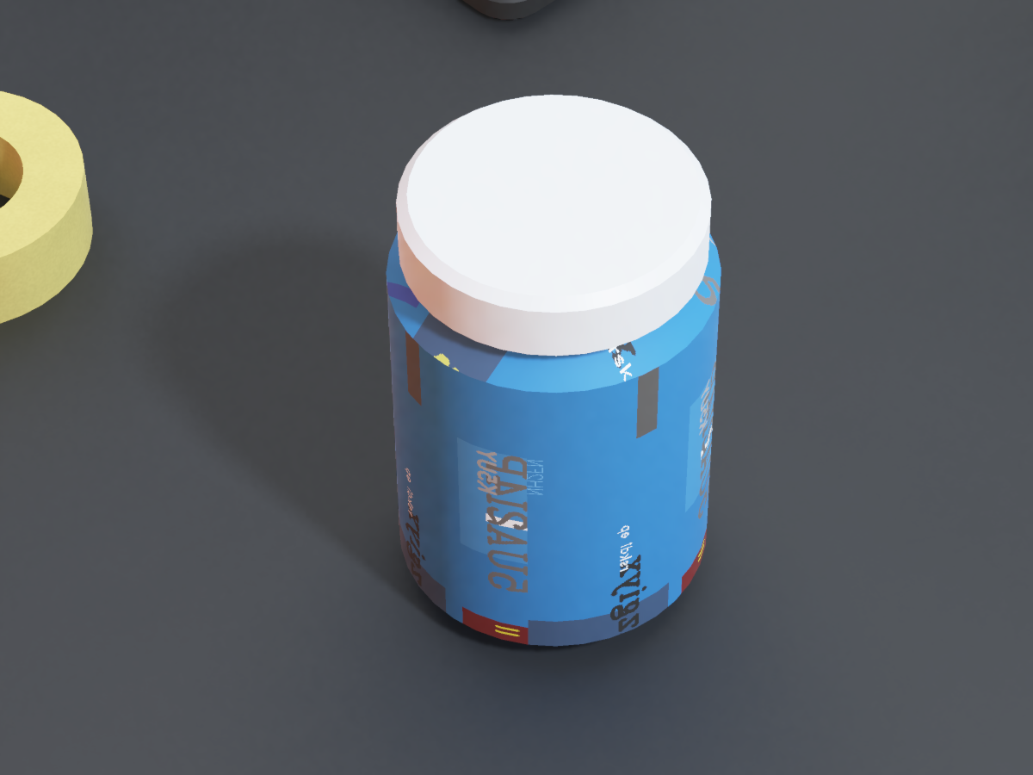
Query: The point at [508, 418] and the jar at pixel [553, 368]: distance? Report lengths in centimetres. Tell me briefly.
Result: Estimated: 1.4 cm.
Query: The point at [637, 240] and the point at [475, 492]: distance? Report lengths in centimetres. Tell me briefly.
Result: Estimated: 6.1 cm.
Query: The point at [659, 301] and the point at [504, 740]: distance? Report lengths in centimetres. Tell me briefly.
Result: Estimated: 10.1 cm.
